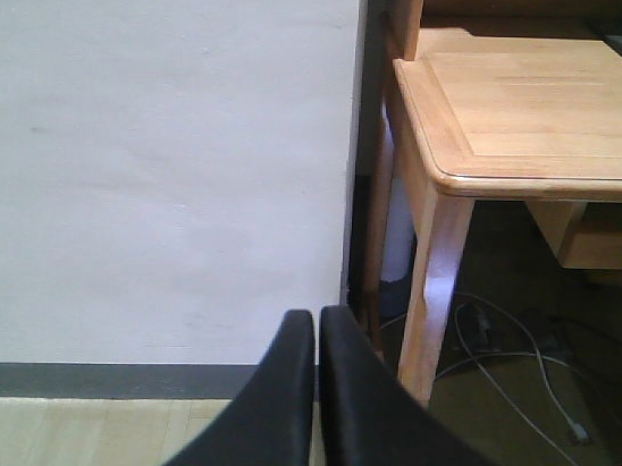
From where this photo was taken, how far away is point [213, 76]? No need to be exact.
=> It's about 76 centimetres away.
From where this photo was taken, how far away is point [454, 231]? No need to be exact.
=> It's about 55 centimetres away.
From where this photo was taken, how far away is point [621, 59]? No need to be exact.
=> It's about 77 centimetres away.
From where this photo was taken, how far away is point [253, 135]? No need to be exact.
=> It's about 82 centimetres away.
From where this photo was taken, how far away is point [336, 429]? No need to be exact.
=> It's about 8 centimetres away.
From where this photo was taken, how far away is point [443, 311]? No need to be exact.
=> It's about 65 centimetres away.
